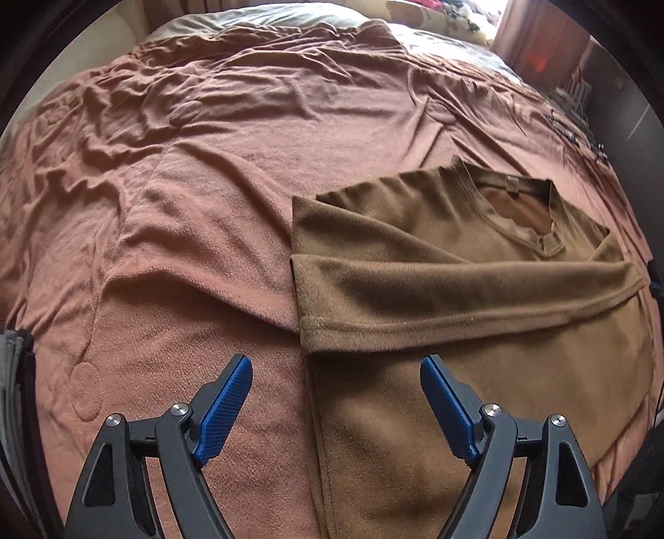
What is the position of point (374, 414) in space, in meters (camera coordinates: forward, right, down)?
(0.133, 0.023, 0.073)

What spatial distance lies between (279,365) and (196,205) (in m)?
0.162

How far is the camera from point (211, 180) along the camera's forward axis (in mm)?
216

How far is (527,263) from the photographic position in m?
0.158

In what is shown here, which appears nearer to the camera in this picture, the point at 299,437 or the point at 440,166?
the point at 299,437

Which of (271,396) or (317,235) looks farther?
(317,235)

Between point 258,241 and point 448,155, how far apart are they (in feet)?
0.820

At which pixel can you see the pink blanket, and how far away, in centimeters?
(187, 249), 17.8 centimeters

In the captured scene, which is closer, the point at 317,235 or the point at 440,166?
the point at 317,235

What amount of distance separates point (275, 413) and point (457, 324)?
12.5 cm

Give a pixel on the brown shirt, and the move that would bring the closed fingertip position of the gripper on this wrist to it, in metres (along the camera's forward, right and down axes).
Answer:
[456, 290], offset (0.020, 0.078, -0.033)

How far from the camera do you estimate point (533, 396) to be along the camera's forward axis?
139 mm

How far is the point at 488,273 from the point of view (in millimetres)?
153

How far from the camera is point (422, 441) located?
0.125m

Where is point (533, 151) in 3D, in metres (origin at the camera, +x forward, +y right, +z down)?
(0.310, 0.363, -0.248)

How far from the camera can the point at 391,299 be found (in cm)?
14.7

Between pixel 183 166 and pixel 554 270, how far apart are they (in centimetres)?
37.6

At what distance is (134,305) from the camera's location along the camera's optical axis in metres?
0.155

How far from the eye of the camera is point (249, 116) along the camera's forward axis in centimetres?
26.9
